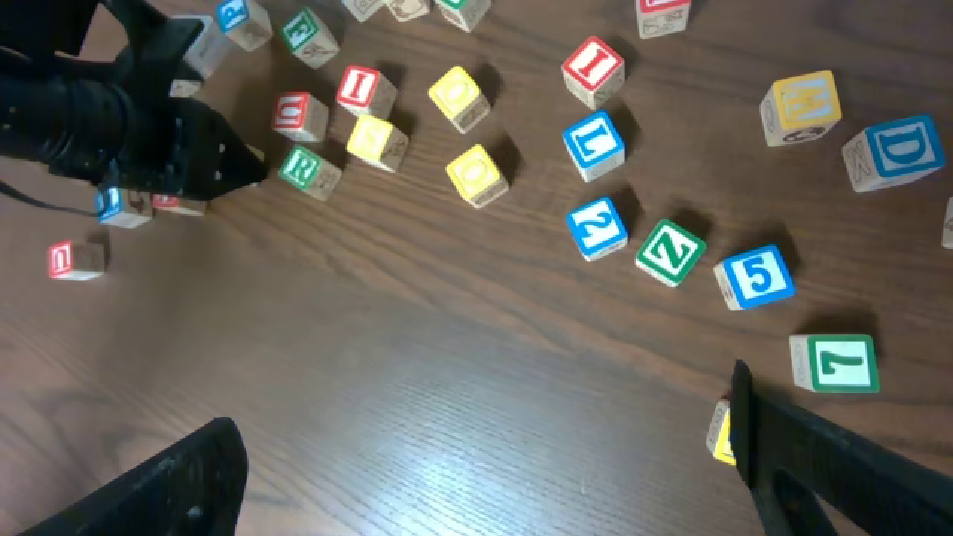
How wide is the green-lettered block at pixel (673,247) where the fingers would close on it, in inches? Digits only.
1.2
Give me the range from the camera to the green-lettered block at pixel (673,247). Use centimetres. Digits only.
28.5
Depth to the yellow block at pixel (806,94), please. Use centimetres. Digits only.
27.3
